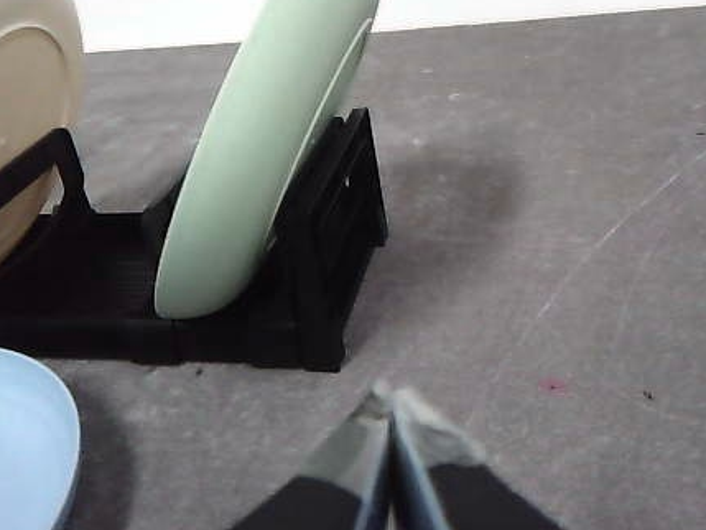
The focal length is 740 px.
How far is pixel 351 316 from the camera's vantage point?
365 mm

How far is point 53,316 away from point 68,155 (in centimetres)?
11.2

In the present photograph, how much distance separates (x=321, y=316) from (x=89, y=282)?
16.8 cm

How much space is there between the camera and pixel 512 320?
342 mm

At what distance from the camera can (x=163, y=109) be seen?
2.160 ft

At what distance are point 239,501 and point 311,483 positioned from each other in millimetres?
199

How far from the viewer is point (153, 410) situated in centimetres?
33.1

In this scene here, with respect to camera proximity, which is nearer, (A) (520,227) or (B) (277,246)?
(B) (277,246)

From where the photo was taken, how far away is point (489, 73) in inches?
24.26

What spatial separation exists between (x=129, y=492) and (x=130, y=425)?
0.127 ft

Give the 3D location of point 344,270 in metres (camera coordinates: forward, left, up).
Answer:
(0.357, 0.004, -0.003)

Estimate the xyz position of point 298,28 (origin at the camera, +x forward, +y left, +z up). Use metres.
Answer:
(0.253, 0.018, 0.080)

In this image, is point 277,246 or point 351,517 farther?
point 277,246

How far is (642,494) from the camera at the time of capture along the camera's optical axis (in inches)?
9.93

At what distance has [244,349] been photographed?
1.118ft

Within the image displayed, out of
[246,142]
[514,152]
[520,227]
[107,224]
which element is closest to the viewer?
[246,142]

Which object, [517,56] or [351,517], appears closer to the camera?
[351,517]

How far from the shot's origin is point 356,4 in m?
0.28

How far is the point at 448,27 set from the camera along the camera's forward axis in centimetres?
74.7

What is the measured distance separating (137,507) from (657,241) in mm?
275

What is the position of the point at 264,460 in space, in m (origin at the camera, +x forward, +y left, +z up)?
(0.296, 0.035, -0.077)

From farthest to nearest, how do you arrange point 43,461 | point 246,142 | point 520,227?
point 520,227
point 43,461
point 246,142

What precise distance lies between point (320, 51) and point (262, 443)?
15.5 centimetres
